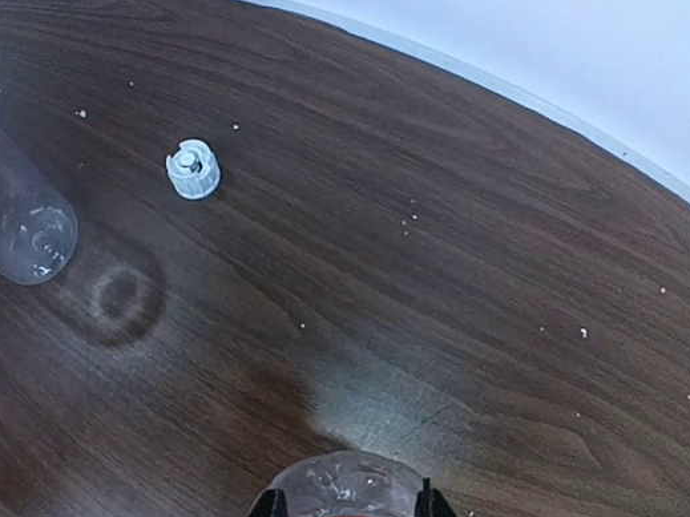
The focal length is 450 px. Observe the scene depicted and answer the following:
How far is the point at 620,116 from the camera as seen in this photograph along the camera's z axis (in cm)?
31.8

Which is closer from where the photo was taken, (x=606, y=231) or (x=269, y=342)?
(x=269, y=342)

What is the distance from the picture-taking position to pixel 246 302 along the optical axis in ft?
0.868

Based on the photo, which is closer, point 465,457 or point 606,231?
point 465,457

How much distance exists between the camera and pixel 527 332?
0.265 m

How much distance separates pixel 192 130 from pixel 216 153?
3.0 centimetres

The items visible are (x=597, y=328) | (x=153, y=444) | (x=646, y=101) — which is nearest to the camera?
(x=153, y=444)

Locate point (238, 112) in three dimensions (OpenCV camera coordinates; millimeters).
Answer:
(-79, -109, 318)

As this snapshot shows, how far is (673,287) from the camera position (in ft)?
0.928

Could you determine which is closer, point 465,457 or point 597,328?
point 465,457

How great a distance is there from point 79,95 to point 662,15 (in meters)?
0.460

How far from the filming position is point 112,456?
224mm

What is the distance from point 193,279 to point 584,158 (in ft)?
0.998

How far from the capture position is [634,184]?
0.316 meters

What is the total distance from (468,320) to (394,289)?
0.050 m

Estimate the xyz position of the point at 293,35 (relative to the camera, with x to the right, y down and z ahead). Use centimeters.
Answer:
(-4.4, -19.2, 35.4)

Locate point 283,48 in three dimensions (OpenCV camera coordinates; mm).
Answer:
(-51, -175, 346)

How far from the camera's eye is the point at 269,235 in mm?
282

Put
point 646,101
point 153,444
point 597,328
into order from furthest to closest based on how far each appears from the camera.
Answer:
point 646,101, point 597,328, point 153,444

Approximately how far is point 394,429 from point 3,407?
0.254 meters

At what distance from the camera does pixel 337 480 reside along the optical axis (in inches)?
4.18

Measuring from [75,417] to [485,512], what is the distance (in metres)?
0.252

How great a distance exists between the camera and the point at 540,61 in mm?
320
